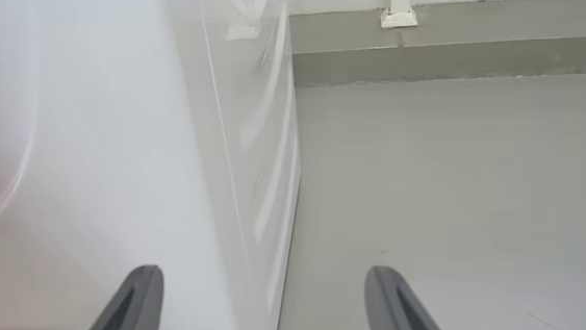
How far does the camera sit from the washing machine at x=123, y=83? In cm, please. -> 25.7 centimetres
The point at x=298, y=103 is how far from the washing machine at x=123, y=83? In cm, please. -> 68.7 centimetres
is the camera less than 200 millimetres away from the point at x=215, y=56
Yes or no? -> no
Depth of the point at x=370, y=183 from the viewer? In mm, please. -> 737 millimetres
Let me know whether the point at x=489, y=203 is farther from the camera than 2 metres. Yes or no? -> no
